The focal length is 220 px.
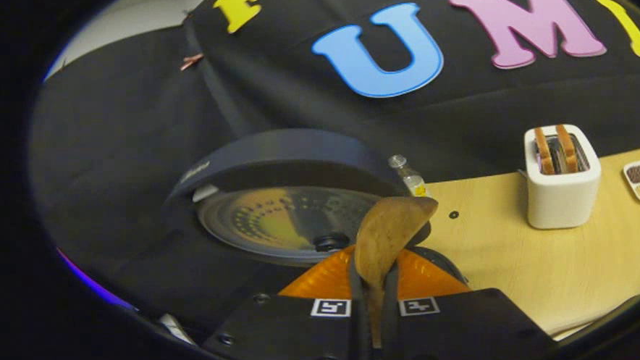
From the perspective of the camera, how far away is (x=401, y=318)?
58 millimetres

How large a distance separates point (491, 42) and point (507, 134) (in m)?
0.29

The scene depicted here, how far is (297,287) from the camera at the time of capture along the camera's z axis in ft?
0.31

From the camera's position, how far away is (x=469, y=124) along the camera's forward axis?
0.45 metres

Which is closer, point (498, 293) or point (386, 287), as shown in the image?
point (498, 293)

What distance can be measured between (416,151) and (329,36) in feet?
1.55

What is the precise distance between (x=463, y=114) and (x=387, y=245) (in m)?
0.53

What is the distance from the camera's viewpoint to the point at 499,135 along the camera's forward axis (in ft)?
1.36

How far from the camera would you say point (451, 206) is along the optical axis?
1.484 feet

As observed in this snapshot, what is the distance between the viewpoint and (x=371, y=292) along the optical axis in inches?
3.83

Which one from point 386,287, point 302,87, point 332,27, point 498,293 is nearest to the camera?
point 498,293

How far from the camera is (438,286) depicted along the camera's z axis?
0.257 feet

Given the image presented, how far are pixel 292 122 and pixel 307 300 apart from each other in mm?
679

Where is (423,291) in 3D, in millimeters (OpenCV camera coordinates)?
(42, 58, 77)

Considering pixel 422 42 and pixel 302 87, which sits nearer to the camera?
pixel 422 42

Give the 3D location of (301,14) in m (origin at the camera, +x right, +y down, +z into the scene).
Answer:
(-0.101, -0.553, 0.463)

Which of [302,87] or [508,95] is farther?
[302,87]

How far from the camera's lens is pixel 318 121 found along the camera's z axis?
0.67 metres

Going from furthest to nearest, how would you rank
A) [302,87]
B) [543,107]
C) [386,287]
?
[302,87], [543,107], [386,287]

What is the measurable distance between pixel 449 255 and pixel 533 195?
0.683 feet

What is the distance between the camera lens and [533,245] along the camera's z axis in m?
0.22

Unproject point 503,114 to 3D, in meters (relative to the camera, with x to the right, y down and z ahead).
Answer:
(0.446, -0.186, 0.375)

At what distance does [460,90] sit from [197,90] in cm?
87.3
